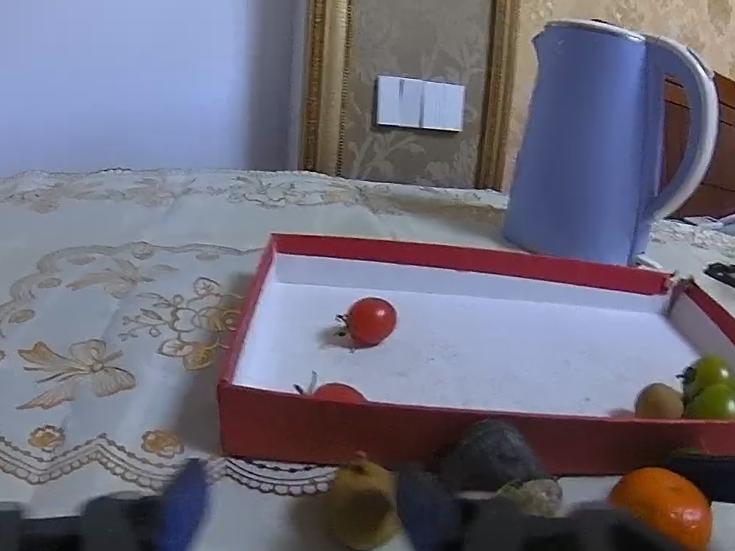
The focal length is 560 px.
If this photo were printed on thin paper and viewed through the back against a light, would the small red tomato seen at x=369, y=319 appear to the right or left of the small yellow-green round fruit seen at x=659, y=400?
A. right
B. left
A. right
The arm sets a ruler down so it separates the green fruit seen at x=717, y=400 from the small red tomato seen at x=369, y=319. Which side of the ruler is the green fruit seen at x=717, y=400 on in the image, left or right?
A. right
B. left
A. right
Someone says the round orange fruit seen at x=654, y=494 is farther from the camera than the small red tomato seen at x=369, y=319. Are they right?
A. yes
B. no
B. no
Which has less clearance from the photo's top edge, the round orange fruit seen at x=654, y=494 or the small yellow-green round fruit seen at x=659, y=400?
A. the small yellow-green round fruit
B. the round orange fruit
A. the small yellow-green round fruit
